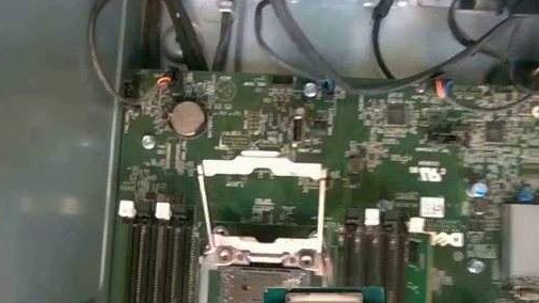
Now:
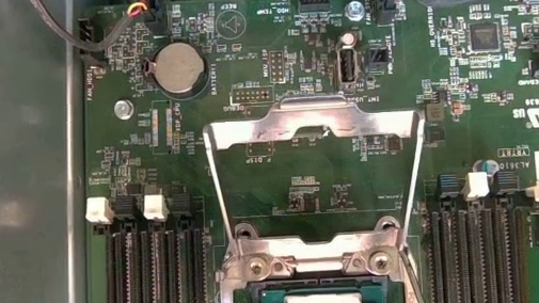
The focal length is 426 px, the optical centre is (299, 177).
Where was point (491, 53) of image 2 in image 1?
[400, 127]
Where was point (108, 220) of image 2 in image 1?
[132, 216]
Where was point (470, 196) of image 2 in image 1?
[366, 224]
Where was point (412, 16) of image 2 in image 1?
[349, 96]
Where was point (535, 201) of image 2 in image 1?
[408, 231]
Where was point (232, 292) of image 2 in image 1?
[208, 271]
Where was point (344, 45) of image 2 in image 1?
[297, 115]
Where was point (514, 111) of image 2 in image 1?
[410, 168]
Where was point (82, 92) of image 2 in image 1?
[122, 126]
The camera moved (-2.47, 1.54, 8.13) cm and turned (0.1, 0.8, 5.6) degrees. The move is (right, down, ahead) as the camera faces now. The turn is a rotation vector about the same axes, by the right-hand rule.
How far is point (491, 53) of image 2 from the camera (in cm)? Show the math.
Same point in image 1: (400, 127)
Lens distortion: small
Without the rotation = (400, 127) rotated by (-0.1, -0.8, -5.6) degrees = (388, 119)
Shift in x = 388 - 491 = -103 px
Pixels from centre = 388 - 299 = 89 px
Depth = (focal length × move right - pixels from centre × move ahead) / shift = (426 × (-2.47) - 89 × 8.13) / (-103) = (-1052.22 - 723.57) / (-103) = -1775.79 / (-103) = 17.2 cm
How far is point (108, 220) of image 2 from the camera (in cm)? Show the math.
Same point in image 1: (132, 216)
Lens distortion: small
Without the rotation = (132, 216) rotated by (-0.1, -0.8, -5.6) degrees = (130, 233)
Shift in x = 130 - 108 = 22 px
Pixels from centre = 130 - 299 = -169 px
Depth = (focal length × move right - pixels from centre × move ahead) / shift = (426 × (-2.47) - (-169) × 8.13) / 22 = (-1052.22 - (-1373.97)) / 22 = 321.75 / 22 = 14.6 cm
